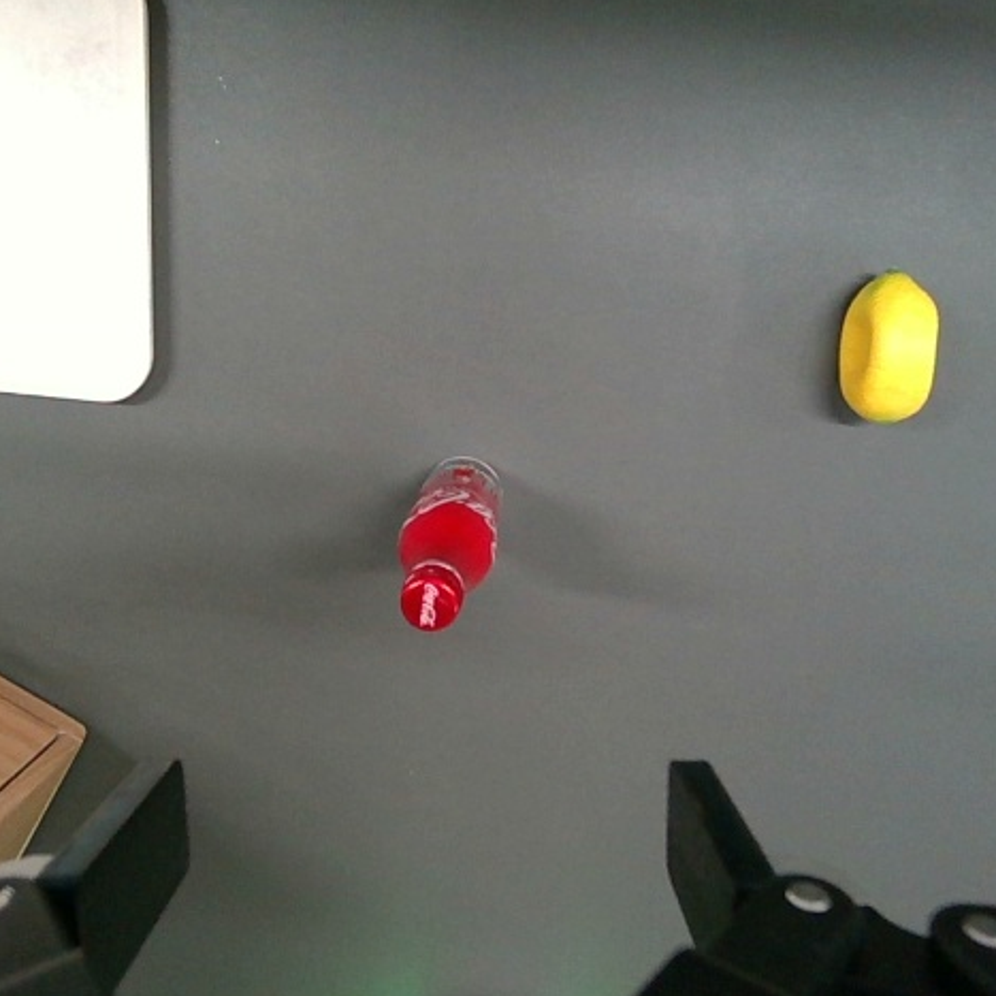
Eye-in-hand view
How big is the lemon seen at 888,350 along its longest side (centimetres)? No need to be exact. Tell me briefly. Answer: The longest measurement of the lemon seen at 888,350 is around 9 cm.
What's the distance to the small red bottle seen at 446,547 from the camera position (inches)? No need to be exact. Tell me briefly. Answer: Along the camera's viewing axis, the small red bottle seen at 446,547 is 16 in out.
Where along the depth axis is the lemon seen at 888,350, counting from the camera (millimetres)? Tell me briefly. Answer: In camera coordinates, the lemon seen at 888,350 has a depth of 468 mm.
